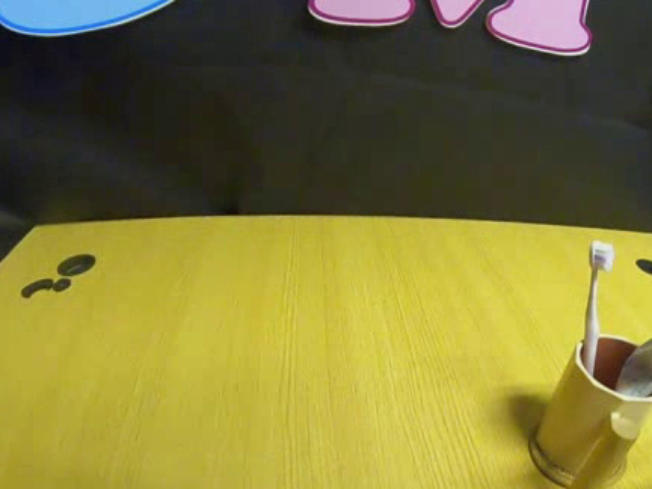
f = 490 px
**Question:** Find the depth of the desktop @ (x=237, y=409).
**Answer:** roughly 38.3 cm

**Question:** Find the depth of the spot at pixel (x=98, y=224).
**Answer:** roughly 67.7 cm

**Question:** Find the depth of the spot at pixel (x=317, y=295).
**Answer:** roughly 53.4 cm

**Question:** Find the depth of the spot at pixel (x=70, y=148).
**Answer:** roughly 56.6 cm

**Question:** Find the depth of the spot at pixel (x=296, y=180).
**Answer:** roughly 64.1 cm

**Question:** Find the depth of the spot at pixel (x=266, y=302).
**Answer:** roughly 52.0 cm

